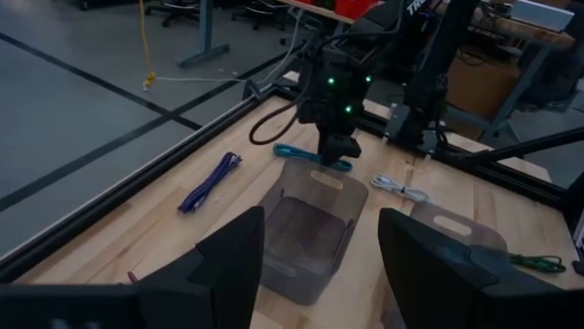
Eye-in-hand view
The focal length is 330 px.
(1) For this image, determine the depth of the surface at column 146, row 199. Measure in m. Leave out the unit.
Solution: 0.508
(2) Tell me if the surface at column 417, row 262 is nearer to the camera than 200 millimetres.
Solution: Yes
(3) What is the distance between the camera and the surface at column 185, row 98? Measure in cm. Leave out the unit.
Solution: 258.8
